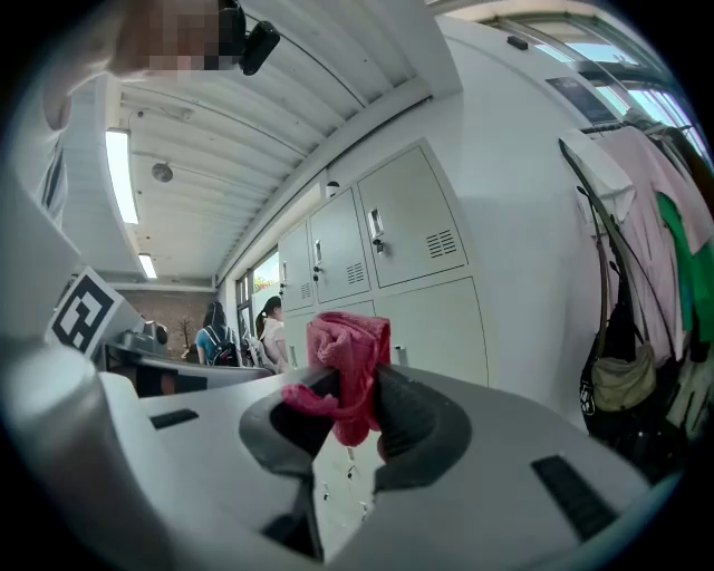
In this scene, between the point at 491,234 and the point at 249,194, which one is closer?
the point at 491,234

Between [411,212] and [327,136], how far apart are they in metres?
1.400

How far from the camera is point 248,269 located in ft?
9.383

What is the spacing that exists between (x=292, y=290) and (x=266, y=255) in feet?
6.587

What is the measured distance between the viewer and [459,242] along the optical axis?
1.263 feet

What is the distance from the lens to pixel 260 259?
257.3 centimetres

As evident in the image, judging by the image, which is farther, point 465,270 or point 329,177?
point 329,177

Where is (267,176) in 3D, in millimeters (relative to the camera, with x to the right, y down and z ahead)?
(-942, -1110, 1479)

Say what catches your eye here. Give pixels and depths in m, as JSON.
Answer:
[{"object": "crumpled pink cloth", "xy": [350, 350], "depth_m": 0.096}]

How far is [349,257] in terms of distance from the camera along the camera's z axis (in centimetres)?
60.0

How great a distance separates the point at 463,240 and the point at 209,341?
1920 mm

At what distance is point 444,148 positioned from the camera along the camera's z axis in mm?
782

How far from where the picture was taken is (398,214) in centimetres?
49.2

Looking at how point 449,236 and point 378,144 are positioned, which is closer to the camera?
point 449,236

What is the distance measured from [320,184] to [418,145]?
3.801 ft

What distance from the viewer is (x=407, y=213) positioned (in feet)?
1.554

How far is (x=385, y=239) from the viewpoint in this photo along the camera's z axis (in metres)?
0.517

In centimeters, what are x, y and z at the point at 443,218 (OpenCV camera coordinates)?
(23.5, -17.4, 41.0)
